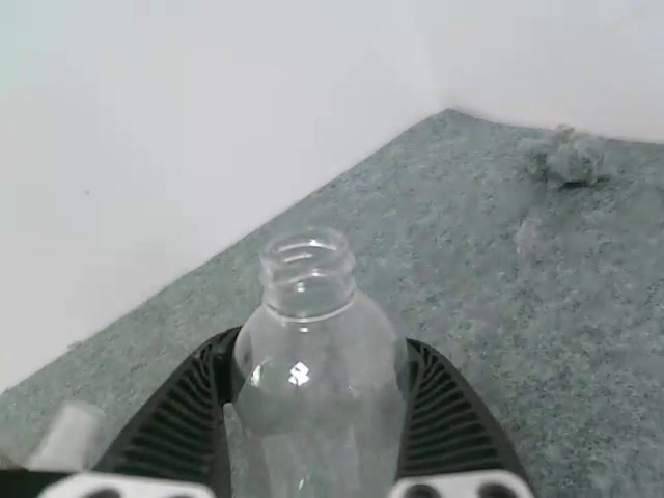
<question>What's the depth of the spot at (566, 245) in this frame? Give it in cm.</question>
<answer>About 36.6 cm from the camera.</answer>
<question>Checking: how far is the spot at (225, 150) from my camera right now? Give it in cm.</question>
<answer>51.3 cm from the camera.</answer>
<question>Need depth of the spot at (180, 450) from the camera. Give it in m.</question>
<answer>0.085 m, roughly.</answer>
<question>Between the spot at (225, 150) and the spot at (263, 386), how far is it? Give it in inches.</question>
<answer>They're about 17.3 in apart.</answer>
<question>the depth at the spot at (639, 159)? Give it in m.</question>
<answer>Close to 0.418 m.</answer>
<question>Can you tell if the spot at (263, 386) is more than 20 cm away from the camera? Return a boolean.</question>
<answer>false</answer>
